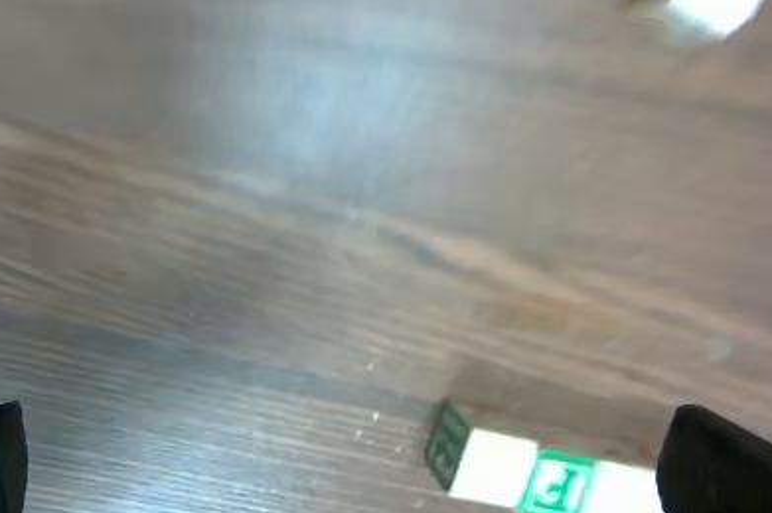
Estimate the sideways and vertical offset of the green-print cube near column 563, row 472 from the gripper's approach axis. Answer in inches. 4.0 inches right / 5.4 inches down
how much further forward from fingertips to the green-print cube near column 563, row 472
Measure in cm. 11.8 centimetres
